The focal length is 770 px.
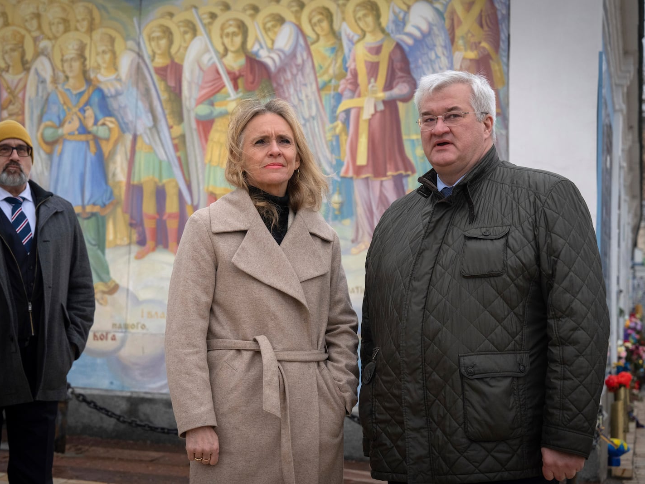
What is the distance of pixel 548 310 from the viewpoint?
8.26 feet

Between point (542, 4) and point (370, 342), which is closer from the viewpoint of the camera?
point (370, 342)

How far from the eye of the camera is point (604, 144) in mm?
6846

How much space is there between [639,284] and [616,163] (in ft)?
169

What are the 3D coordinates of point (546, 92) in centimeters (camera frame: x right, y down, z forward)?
(168, -112, 579)

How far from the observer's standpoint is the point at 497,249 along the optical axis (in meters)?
2.58

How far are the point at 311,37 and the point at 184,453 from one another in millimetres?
3616

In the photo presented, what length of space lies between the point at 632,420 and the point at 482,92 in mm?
8706

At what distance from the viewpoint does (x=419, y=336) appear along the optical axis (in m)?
2.64

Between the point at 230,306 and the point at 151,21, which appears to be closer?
the point at 230,306

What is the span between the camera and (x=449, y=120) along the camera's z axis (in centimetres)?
278

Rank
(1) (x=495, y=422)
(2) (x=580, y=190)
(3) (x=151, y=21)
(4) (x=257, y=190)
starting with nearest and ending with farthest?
(1) (x=495, y=422) → (4) (x=257, y=190) → (2) (x=580, y=190) → (3) (x=151, y=21)

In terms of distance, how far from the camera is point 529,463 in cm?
254

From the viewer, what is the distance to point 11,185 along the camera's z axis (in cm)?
397

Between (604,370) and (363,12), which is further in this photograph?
(363,12)

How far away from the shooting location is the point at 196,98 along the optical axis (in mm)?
6776

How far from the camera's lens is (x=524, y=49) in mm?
5869

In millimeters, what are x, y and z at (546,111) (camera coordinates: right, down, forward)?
(1676, -974, 5783)

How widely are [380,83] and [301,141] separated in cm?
350

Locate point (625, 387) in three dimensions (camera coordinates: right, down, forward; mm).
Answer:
(2964, 1425, 7565)

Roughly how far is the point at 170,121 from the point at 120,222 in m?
1.01

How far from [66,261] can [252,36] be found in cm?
326

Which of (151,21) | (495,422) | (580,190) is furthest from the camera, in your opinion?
(151,21)
